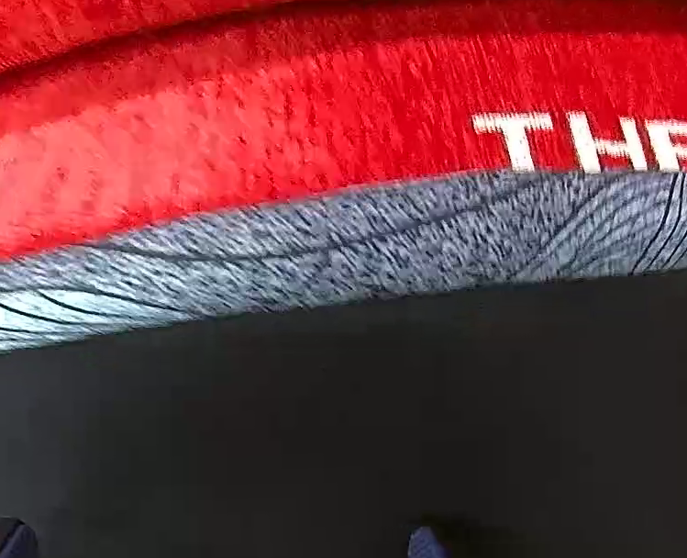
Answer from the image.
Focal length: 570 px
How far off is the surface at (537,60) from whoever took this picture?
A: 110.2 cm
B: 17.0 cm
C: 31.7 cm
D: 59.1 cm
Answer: B
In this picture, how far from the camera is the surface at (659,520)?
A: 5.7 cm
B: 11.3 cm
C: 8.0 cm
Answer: B
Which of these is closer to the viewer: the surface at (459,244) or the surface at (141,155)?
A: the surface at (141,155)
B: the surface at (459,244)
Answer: B
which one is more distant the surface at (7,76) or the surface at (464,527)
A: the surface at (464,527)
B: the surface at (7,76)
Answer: B
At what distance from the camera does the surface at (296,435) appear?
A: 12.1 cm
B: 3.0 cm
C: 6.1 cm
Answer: A
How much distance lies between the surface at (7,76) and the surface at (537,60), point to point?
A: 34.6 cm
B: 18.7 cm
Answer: B
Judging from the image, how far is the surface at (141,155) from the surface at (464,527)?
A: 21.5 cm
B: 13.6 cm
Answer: B
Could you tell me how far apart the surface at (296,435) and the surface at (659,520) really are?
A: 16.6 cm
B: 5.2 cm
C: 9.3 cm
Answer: C
